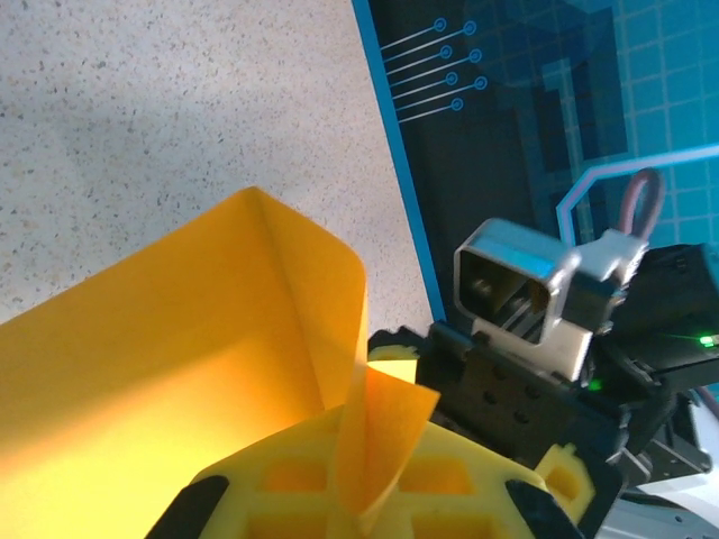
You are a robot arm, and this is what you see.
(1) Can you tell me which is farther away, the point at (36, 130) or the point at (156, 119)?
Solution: The point at (156, 119)
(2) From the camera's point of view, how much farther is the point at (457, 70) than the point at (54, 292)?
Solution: Around 375 mm
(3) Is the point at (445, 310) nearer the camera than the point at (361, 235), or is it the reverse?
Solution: The point at (361, 235)
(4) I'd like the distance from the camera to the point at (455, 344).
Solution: Around 212 mm
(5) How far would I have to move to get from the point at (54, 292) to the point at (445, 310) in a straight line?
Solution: Around 622 mm
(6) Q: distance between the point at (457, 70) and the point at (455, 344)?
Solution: Around 539 mm
